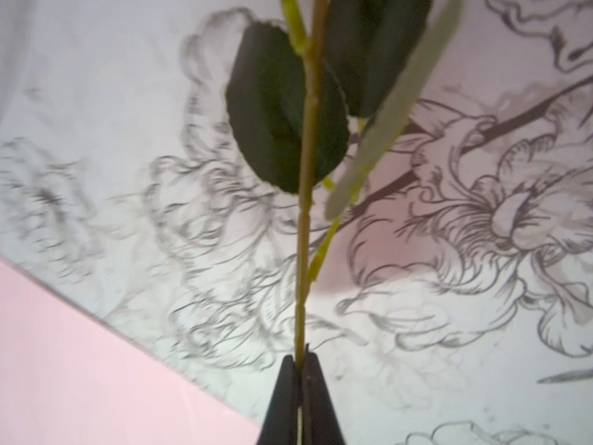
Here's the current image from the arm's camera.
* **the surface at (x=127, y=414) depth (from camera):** 16.1 cm
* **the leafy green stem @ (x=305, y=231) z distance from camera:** 10.3 cm
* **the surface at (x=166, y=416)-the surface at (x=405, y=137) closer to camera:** the surface at (x=405, y=137)
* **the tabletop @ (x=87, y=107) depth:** 10.7 cm
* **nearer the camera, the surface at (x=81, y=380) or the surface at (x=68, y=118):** the surface at (x=68, y=118)
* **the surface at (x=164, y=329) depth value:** 13.5 cm
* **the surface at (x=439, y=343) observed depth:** 10.9 cm
